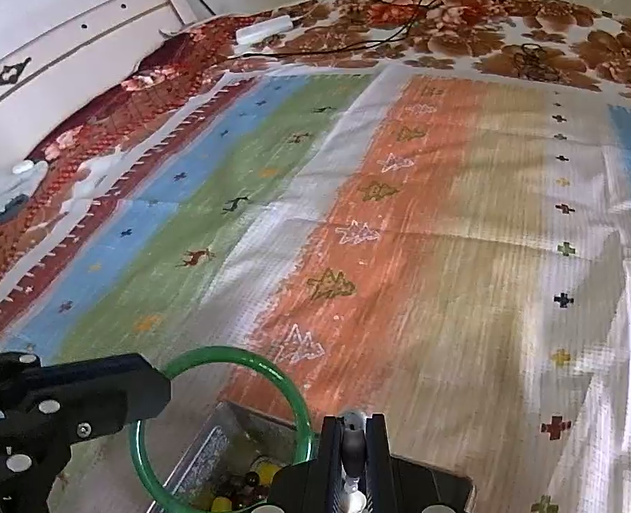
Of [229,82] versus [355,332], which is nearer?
[355,332]

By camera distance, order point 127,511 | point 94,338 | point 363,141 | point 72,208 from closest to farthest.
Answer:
point 127,511 → point 94,338 → point 363,141 → point 72,208

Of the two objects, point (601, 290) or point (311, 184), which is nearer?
point (601, 290)

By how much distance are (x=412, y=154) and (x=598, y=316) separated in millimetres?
290

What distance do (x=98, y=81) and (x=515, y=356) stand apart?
112.2 centimetres

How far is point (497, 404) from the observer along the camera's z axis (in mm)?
258

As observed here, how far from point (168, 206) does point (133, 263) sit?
3.87 inches

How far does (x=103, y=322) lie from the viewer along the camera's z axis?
38.5cm

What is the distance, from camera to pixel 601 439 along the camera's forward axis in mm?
216

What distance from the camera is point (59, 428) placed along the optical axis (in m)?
0.104

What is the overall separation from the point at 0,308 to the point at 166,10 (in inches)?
41.85

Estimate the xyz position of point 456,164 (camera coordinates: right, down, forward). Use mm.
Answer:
(156, -108, 475)

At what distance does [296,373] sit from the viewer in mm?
306

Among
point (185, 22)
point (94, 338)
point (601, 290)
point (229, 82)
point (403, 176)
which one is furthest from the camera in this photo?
point (185, 22)

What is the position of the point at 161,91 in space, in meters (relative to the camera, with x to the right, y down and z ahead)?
(-0.337, -0.368, 0.885)

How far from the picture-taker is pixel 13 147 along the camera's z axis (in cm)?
81.3

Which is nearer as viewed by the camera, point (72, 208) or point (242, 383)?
point (242, 383)

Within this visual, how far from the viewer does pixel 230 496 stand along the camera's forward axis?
0.771ft

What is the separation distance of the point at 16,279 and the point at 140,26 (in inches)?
36.03

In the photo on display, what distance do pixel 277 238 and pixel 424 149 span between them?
0.214 m

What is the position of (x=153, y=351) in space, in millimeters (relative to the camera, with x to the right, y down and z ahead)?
(-134, 74, 343)

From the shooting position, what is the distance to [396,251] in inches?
15.24

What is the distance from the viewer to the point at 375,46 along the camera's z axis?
2.729ft
